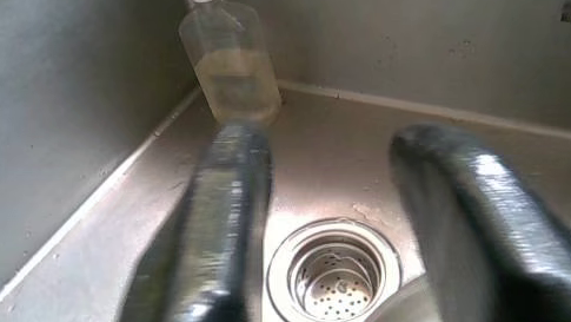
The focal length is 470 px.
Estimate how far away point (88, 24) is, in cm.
43.9
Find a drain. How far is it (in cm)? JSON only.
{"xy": [333, 275], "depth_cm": 39.7}
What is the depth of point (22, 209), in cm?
42.6
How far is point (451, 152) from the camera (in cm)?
7.5
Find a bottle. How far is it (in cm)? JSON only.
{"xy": [226, 63], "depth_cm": 48.1}
